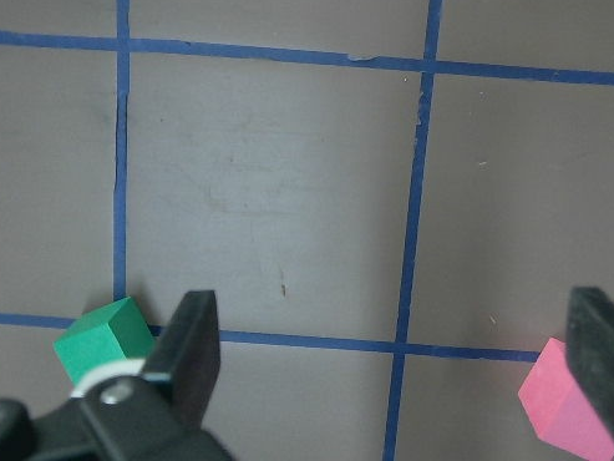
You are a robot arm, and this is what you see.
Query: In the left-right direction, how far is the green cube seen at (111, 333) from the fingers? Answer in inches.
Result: 7.8 inches left
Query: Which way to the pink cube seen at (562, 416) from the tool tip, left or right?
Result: Right
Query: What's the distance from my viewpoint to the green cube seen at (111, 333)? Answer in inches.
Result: About 17.4 inches
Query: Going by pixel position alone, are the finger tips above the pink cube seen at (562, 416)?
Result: Yes
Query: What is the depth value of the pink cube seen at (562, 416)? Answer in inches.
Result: About 17.3 inches
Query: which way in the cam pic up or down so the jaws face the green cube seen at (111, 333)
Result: Down
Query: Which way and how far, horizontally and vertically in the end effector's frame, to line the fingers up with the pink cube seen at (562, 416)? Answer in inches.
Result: 5.7 inches right, then 8.3 inches down
